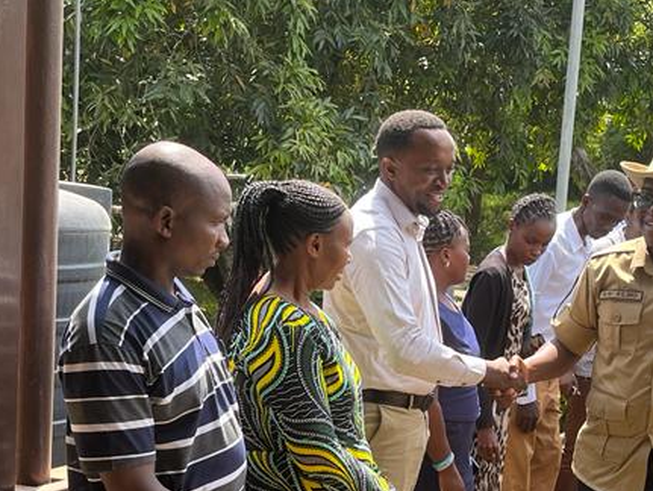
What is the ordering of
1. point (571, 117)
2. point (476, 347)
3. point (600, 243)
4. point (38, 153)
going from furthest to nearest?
point (571, 117) > point (600, 243) > point (476, 347) > point (38, 153)

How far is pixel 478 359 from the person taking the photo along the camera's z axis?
3990mm

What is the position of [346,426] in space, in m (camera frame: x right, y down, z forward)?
(0.05, 0.46, 3.00)

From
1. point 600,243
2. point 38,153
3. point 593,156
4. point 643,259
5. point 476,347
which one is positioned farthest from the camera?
point 593,156

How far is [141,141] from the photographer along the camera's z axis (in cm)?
1009

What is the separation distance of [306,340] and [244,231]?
0.39 m

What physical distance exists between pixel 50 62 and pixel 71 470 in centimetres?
92

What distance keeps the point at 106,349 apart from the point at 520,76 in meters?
11.0

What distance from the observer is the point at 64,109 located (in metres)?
10.0

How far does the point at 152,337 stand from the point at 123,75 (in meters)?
7.61

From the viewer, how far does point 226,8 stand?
9.33 metres

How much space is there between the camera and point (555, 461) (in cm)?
555

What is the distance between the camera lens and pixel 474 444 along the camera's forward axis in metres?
4.70

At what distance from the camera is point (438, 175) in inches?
155

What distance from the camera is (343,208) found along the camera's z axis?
10.0ft

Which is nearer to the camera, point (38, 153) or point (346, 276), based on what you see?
point (38, 153)

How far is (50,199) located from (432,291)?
1627 millimetres

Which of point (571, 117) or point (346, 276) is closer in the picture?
point (346, 276)

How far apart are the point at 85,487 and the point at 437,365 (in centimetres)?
158

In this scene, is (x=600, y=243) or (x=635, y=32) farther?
(x=635, y=32)

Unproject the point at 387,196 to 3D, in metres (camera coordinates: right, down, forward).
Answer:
(0.20, -0.16, 3.93)

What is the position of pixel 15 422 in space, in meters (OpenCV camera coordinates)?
(-0.70, 0.40, 2.67)

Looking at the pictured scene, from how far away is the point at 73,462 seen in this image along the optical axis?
251cm
